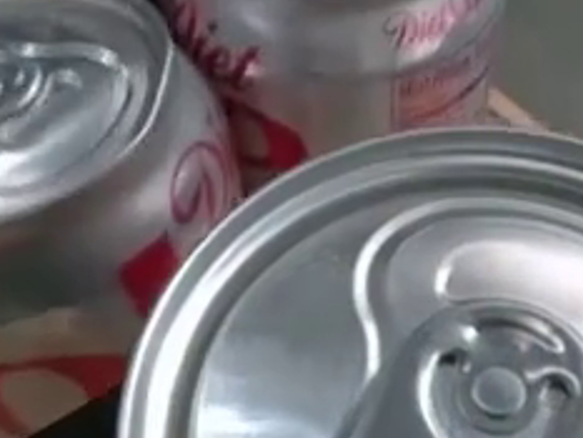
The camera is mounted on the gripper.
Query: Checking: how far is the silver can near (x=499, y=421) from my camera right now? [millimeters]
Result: 61
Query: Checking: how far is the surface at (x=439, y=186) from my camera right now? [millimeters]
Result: 76
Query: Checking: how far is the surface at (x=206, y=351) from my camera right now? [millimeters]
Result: 70
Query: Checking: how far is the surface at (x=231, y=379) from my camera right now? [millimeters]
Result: 68
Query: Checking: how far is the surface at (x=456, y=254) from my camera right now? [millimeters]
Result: 71
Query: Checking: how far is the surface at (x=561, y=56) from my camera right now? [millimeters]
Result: 1593
